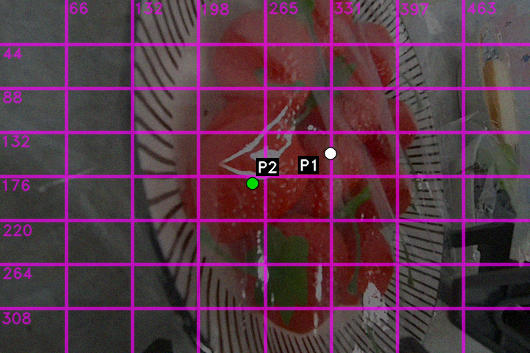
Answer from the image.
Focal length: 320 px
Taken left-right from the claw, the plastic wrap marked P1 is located 16 millimetres right.
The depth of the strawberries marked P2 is 99 millimetres.
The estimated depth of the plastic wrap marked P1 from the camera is 118 millimetres.
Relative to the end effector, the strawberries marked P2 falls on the left.
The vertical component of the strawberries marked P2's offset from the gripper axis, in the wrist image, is 39 millimetres up.
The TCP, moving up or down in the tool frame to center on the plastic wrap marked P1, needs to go 39 millimetres up.
